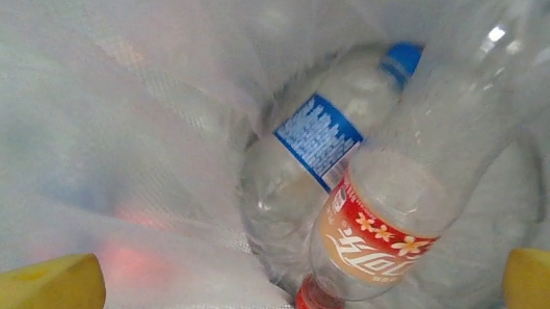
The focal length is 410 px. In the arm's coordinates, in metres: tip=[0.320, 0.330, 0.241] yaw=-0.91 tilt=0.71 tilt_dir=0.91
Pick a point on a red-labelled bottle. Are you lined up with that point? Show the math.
Red-labelled bottle: at (382, 232)
Going straight down, the gripper lands at: (357, 239)
Error right in the image ~ 0.014 m
Error up in the image ~ 0.004 m
Image right, in the arm's axes = (cos(yaw), sin(yaw)) = (cos(-0.91), sin(-0.91)) = (0.614, -0.790)
Image up, in the arm's axes = (-sin(yaw), cos(yaw)) = (0.790, 0.614)
Move = error right * image right + error up * image up = 0.014 * (0.614, -0.790) + 0.004 * (0.790, 0.614) = (0.012, -0.009) m
Target = tip + move = (0.320, 0.330) + (0.012, -0.009) = (0.332, 0.321) m
Length of the move = sqrt(0.012**2 + (-0.009)**2) = 0.015 m
Lined up (within 0.02 m)? 0.015 < 0.02, so yes
